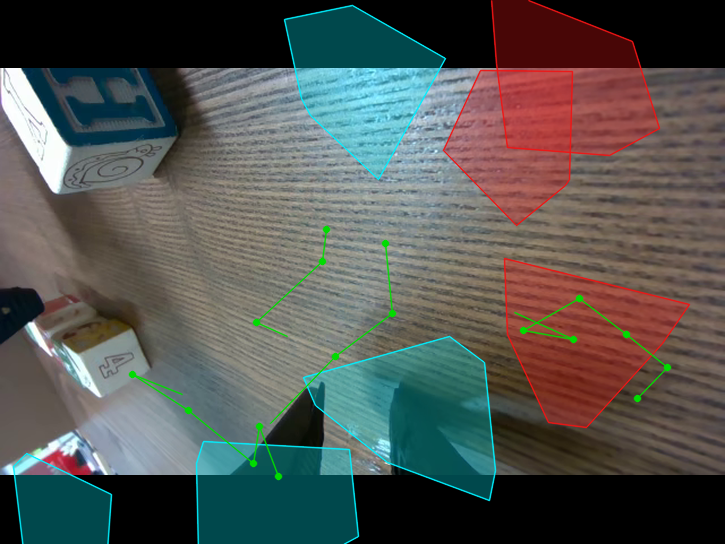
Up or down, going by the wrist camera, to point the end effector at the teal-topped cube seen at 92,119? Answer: up
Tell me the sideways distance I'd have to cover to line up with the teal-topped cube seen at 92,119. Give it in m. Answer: 0.068 m to the left
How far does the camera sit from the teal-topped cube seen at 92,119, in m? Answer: about 0.093 m
